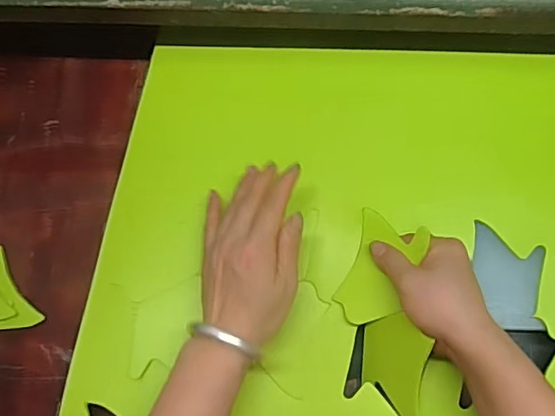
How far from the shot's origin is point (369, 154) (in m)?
0.464

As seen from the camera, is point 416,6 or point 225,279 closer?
point 225,279

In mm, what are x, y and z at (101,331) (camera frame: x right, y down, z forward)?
(-149, 107, 440)

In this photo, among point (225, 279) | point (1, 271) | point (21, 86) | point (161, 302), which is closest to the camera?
point (225, 279)

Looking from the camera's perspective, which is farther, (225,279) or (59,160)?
(59,160)

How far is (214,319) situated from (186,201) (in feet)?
0.409

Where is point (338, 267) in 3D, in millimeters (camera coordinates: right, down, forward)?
(54, 53, 439)

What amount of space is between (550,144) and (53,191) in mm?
477

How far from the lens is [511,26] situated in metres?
0.451

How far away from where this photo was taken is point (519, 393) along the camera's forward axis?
0.319 metres

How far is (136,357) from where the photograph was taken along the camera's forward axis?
429 mm

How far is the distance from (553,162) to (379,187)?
0.518 ft

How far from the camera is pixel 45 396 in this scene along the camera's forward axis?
46.1 cm

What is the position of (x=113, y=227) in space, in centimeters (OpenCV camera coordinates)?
(-14.7, 2.0, 47.3)

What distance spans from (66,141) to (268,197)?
0.831 ft

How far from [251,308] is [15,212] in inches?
11.30

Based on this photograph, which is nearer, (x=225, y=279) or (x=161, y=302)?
(x=225, y=279)

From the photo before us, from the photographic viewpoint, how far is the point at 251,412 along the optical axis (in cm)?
41.7

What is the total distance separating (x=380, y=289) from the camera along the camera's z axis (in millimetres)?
422

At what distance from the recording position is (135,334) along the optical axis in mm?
435

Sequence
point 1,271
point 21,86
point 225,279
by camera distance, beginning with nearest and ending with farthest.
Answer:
1. point 225,279
2. point 1,271
3. point 21,86

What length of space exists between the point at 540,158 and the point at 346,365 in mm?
254

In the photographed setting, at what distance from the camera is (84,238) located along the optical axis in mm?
503
